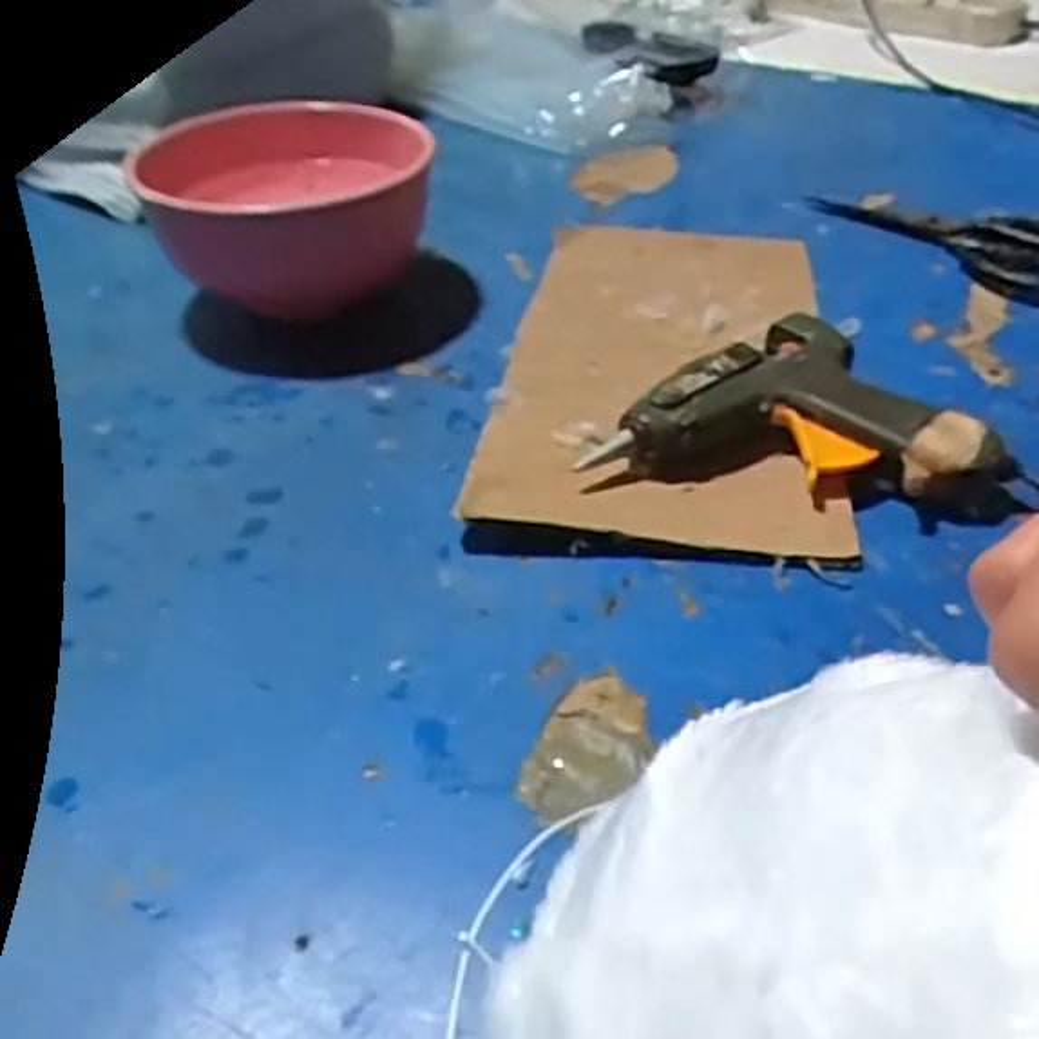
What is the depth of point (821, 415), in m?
0.406
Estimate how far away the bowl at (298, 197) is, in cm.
54.7
